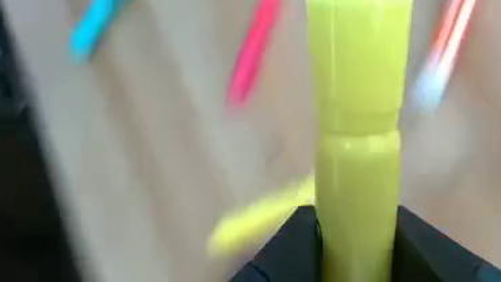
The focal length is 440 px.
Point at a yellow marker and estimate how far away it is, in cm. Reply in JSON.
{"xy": [360, 15], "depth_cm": 7.8}
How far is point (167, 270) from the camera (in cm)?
32.4
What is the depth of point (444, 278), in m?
0.07
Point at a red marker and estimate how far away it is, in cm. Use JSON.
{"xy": [245, 71], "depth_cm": 30.7}
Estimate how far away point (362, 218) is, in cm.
8.8
